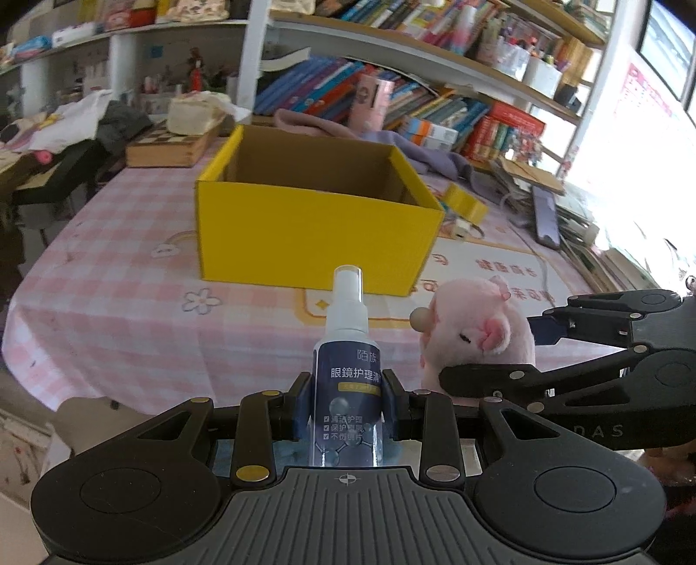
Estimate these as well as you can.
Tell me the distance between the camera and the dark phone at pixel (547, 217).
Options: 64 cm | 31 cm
64 cm
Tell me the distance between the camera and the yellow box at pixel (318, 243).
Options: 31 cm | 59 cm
31 cm
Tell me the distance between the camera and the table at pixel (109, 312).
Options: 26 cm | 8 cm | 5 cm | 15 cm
26 cm
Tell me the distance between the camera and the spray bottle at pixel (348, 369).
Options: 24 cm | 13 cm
13 cm
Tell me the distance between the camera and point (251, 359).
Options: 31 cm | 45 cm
31 cm
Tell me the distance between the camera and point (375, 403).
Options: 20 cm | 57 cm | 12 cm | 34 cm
12 cm
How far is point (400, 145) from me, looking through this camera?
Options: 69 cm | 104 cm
69 cm
